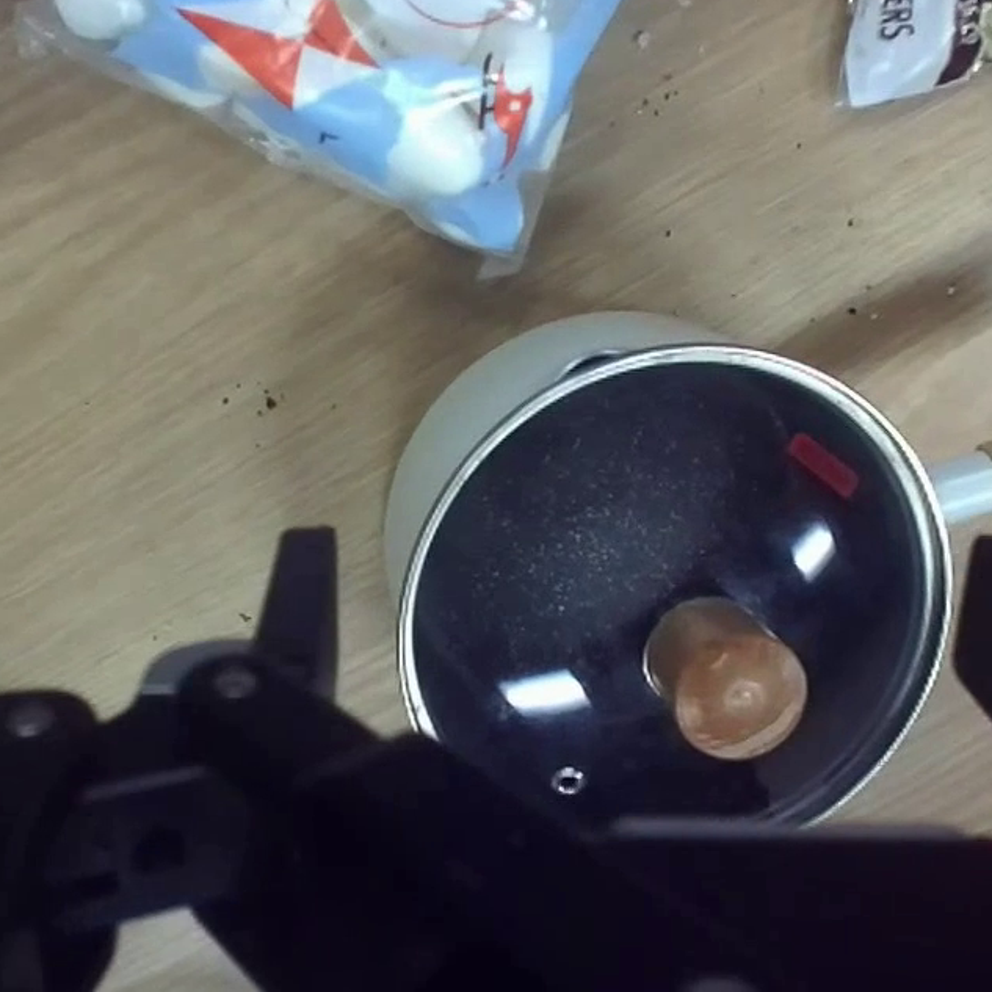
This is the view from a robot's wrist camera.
Tell me how wide the wooden knob near (737, 690) is.
Answer:
About 3.4 centimetres.
What depth does the camera see the wooden knob near (737, 690) at?
Answer:
About 29.1 centimetres.
